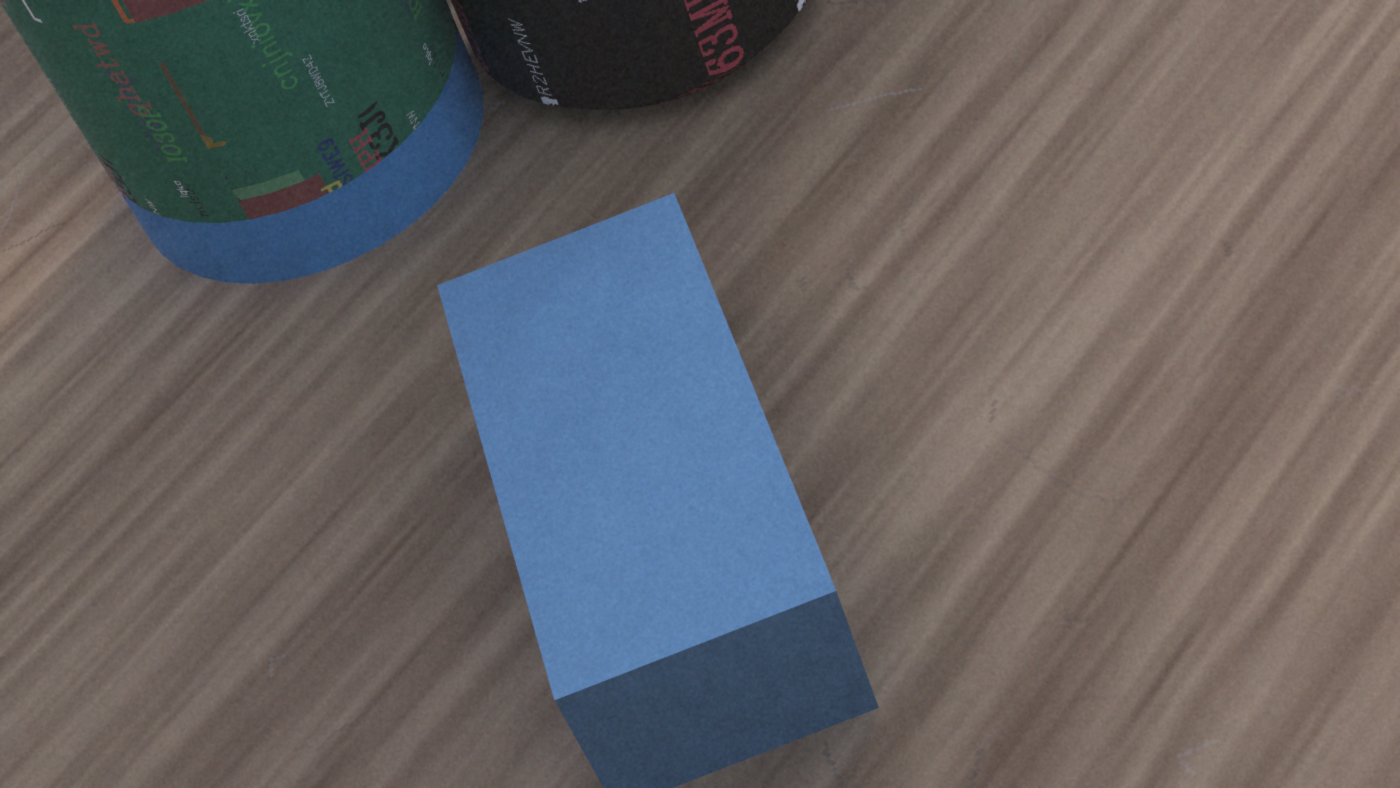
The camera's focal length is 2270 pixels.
Operator: What's the distance from my viewpoint to the block located at column 649, row 505?
[a] 294 millimeters
[b] 190 millimeters
Robot: a
Operator: Camera distance of point column 813, row 583?
[a] 507 millimeters
[b] 154 millimeters
[c] 279 millimeters
Robot: c
Operator: Depth to point column 59, row 753, please.
[a] 155 millimeters
[b] 694 millimeters
[c] 328 millimeters
[d] 1468 millimeters
Robot: c
Operator: Of the two, point column 1281, row 64 and point column 693, row 506, which one is farther back?
[a] point column 693, row 506
[b] point column 1281, row 64
Robot: b
